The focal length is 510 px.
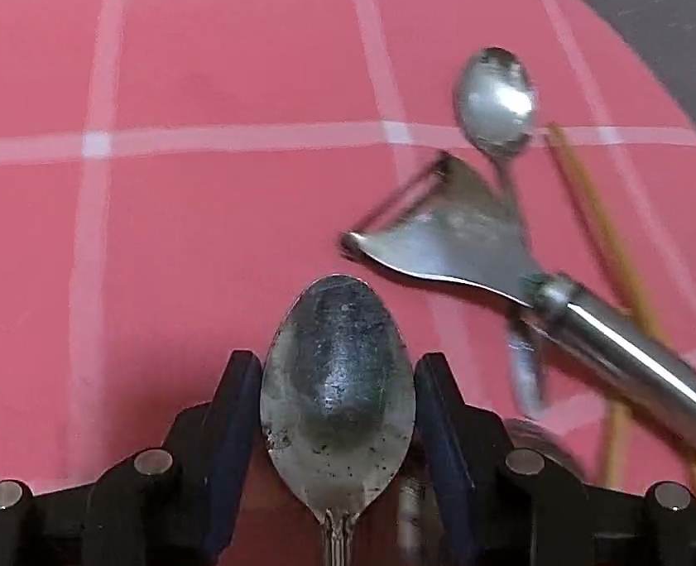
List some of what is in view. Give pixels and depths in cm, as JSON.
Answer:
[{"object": "pink bench", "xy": [97, 122], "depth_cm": 14.7}, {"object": "peeler", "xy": [511, 271], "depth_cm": 14.2}, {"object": "large spoon", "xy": [337, 395], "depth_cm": 11.0}]

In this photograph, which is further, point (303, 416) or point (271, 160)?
point (271, 160)

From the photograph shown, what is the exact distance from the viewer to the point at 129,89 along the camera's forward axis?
153 mm

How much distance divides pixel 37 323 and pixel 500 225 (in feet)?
0.45

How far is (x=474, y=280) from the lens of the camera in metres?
0.14

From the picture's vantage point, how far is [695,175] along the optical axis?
0.652 ft

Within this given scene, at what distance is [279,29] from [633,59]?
19.4 cm

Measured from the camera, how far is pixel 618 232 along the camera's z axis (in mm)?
172

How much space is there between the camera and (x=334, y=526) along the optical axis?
0.10 metres

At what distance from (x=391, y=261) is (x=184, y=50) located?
106 millimetres

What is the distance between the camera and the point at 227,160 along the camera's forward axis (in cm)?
15.3

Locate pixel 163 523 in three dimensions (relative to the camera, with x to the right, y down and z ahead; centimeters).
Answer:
(-2.8, 3.8, 7.0)

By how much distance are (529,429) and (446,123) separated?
11.2 cm

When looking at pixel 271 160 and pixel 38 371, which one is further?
pixel 271 160

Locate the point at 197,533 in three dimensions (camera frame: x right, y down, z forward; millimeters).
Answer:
(-23, 39, 69)

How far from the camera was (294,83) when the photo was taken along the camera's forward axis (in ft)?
0.56

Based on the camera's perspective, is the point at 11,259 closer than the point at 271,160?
Yes

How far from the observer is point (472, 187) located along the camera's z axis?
0.518 feet
